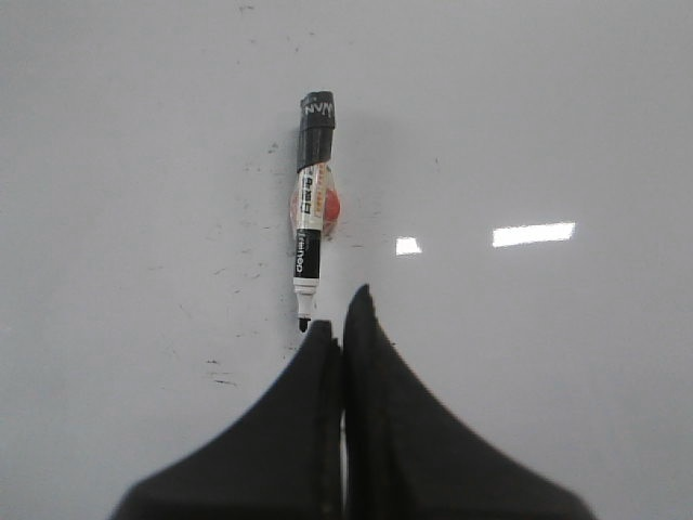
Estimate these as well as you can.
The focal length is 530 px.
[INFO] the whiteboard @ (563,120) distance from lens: 32.9 centimeters
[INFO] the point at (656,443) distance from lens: 31.0 centimeters
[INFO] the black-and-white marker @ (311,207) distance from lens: 30.4 centimeters
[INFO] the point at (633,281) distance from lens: 31.8 centimeters
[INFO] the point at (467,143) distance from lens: 33.0 centimeters
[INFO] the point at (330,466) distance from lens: 7.0 centimeters
